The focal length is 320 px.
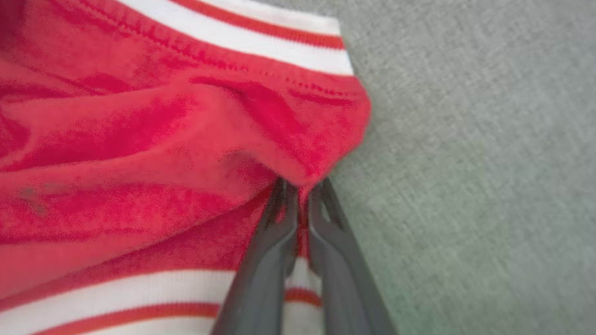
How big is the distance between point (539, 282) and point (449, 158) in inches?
2.04

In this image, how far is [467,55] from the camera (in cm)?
10.2

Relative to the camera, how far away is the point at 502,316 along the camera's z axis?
103mm

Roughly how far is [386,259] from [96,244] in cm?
8.4

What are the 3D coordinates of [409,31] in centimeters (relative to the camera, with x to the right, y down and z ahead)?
(3.5, -4.3, 10.1)

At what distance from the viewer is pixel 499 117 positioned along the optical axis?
10.3cm

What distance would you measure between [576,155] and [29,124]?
16.9 cm

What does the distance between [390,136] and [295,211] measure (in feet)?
0.13

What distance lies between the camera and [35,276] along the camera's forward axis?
0.09 m

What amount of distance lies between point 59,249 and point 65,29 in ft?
0.21

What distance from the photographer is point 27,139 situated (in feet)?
0.28

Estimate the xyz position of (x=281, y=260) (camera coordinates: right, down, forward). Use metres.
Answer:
(-0.004, 0.021, 0.072)

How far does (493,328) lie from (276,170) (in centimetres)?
8.8

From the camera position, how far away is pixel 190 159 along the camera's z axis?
8.6cm

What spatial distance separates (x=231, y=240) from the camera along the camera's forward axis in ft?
0.32

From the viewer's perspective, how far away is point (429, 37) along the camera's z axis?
0.10m

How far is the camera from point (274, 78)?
92 mm

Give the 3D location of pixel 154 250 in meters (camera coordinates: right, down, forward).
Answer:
(-0.042, 0.024, 0.094)
